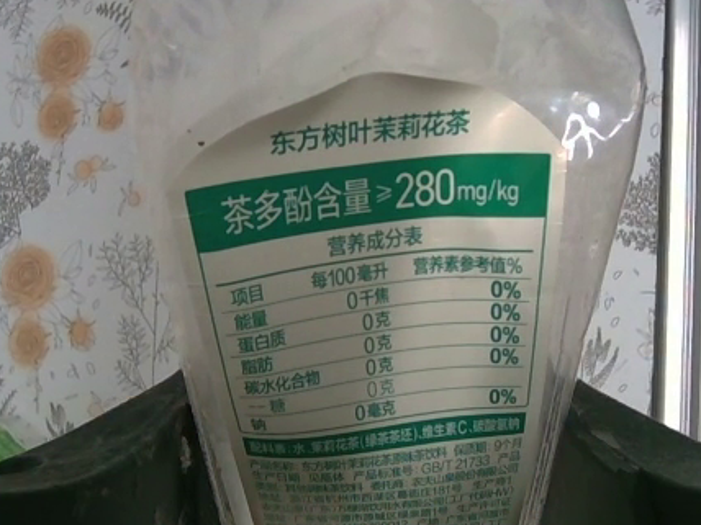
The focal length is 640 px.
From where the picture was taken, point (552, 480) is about 0.10m away.
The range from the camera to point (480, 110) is 0.07m.
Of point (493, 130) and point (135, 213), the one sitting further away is point (135, 213).
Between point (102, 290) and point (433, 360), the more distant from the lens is point (102, 290).
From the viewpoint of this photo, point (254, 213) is 0.08m away.
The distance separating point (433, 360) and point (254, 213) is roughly 0.03m.
